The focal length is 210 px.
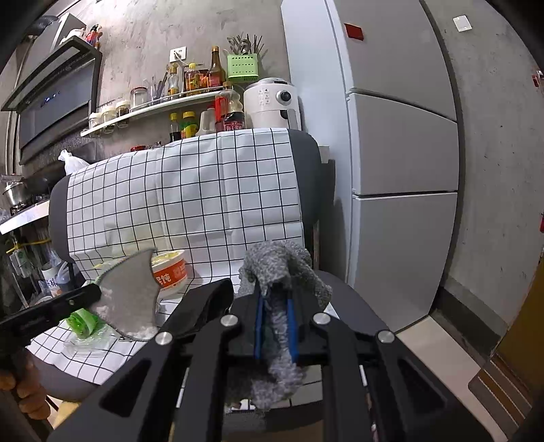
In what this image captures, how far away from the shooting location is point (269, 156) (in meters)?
0.48

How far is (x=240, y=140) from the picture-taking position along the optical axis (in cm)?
48.2

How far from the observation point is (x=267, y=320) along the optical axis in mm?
92

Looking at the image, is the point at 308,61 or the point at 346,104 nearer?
the point at 346,104

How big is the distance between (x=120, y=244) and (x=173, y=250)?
15.0 centimetres

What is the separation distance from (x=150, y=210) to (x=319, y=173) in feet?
1.39

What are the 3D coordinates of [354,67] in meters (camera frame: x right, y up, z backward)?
(0.203, 0.395, -0.367)

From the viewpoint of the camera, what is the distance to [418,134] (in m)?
0.45

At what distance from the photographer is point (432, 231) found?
56.6 cm

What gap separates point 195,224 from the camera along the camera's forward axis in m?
0.47

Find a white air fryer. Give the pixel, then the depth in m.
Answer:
[272,102], 0.668 m

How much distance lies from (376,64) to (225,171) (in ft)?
1.62

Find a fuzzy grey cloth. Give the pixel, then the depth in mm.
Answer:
[277,272], 95 mm

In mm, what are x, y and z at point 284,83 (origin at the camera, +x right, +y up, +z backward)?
(48, 558, -662)

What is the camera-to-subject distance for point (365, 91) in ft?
1.29

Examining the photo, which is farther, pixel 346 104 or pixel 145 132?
pixel 145 132

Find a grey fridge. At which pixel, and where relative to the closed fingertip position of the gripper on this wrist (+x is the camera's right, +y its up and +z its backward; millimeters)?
[401,153], offset (349, 241, -329)

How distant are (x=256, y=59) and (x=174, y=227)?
0.83 meters

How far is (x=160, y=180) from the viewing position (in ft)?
1.45

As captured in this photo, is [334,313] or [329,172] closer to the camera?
[334,313]
